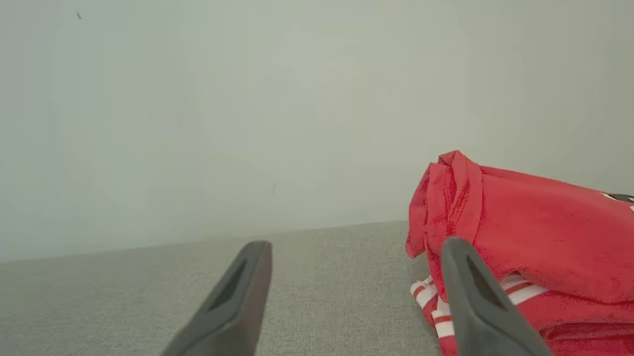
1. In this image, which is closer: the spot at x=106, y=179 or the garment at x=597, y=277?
garment at x=597, y=277
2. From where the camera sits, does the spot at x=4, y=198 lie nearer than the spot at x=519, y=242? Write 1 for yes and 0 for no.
0
